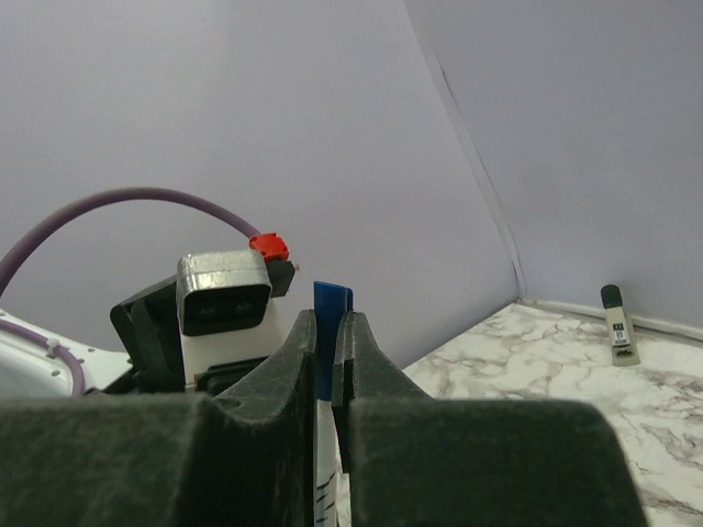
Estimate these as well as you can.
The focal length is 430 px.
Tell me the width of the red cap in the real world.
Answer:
0.8 inches
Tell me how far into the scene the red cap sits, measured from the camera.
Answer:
9.2 inches
